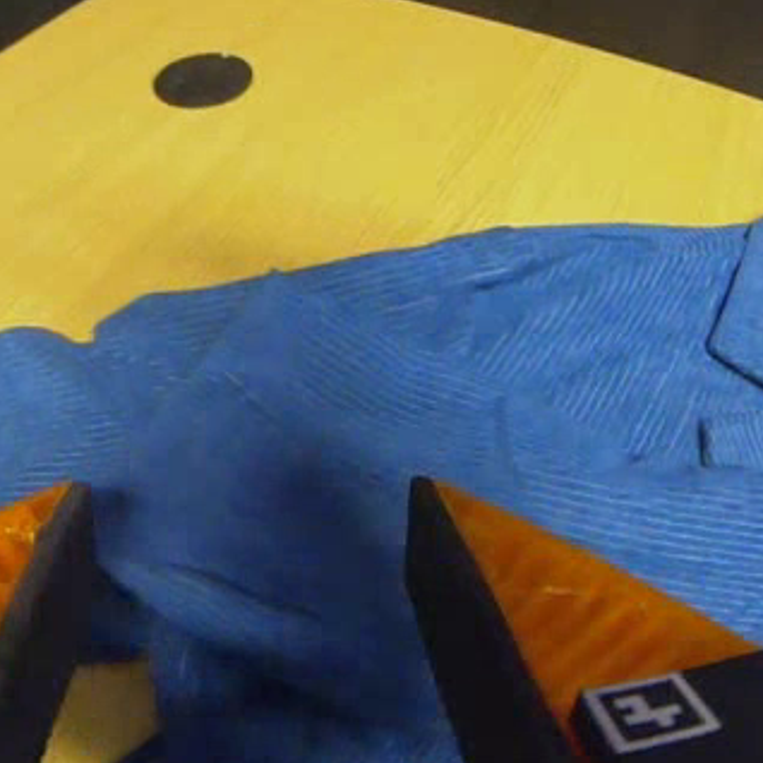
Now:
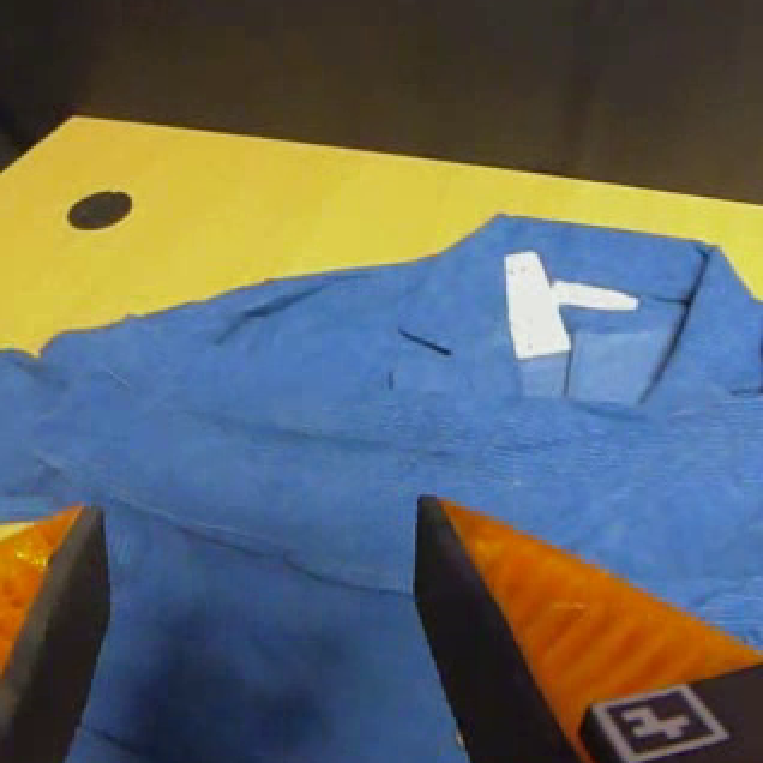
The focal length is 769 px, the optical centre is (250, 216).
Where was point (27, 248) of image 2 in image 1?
[95, 119]
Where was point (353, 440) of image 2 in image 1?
[658, 558]
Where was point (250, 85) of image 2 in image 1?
out of view
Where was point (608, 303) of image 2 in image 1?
out of view
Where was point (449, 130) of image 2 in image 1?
[731, 43]
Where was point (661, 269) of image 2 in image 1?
out of view
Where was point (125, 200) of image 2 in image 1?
[242, 70]
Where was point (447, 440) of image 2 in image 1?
out of view
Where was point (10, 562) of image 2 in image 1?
on the gripper
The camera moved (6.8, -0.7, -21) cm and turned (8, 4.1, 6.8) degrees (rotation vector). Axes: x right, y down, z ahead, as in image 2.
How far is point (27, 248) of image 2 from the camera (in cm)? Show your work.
Same point in image 1: (95, 119)
Lens distortion: too large to triangulate
Estimated depth ≈ 59.8 cm
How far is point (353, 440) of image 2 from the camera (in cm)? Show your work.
Same point in image 1: (658, 558)
Lens distortion: too large to triangulate
Estimated depth ≈ 38.5 cm
